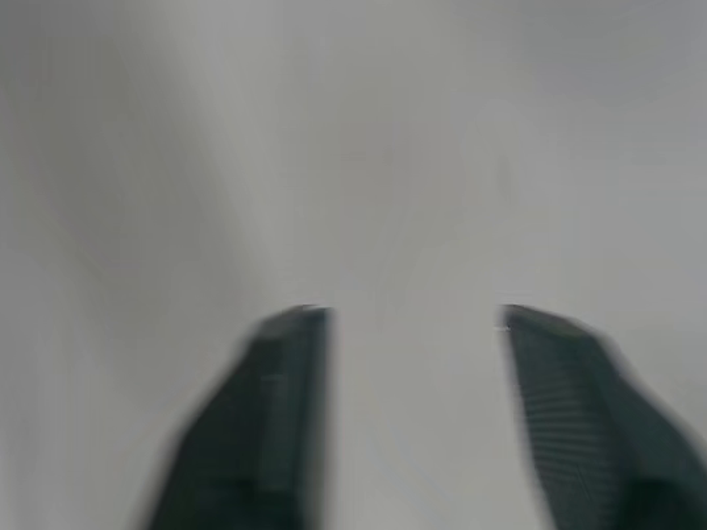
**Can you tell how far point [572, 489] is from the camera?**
Approximately 7.0 cm.

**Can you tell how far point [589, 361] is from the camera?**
Approximately 7.1 cm.

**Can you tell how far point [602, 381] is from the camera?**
Approximately 6.7 cm.

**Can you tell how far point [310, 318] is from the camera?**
Approximately 8.9 cm.

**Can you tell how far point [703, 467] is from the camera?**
Approximately 6.1 cm.

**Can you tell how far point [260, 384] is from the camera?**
Approximately 6.7 cm.

